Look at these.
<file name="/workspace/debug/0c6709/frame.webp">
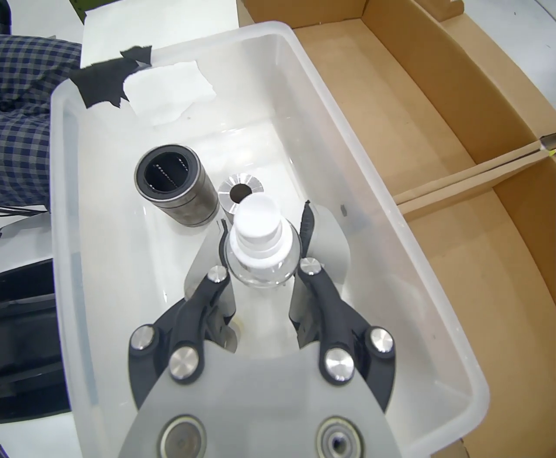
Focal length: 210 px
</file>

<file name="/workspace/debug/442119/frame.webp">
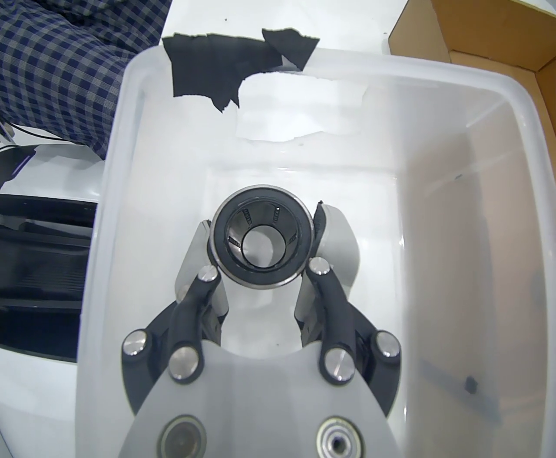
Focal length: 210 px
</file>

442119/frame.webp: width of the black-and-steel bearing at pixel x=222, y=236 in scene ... 5.2 centimetres
